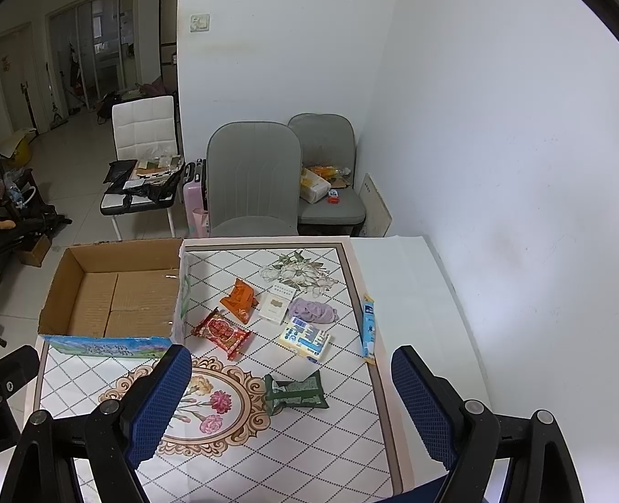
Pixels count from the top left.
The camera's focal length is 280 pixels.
Q1. Which one's nearer, pixel (437, 405) or the bench at pixel (401, 281)?
A1. The closer one is pixel (437, 405).

Q2. Tell me the distance from the camera to pixel (324, 198). Use centimeters.
A2. Around 141.2 centimeters.

Q3. How far into the scene is pixel (447, 303), counting from the camera, in centimeters?
A3. Maybe 73.5 centimeters.

Q4. Are the camera and pixel (200, 168) separated by more than 90 centimeters?
A4. yes

Q5. Work out whether pixel (451, 404) or pixel (518, 294) is the more distant one.
A5. Pixel (518, 294) is the farther one.

Q6. how far apart pixel (427, 428) and pixel (447, 303)
Use centimeters.
A6. That's roughly 75.4 centimeters.

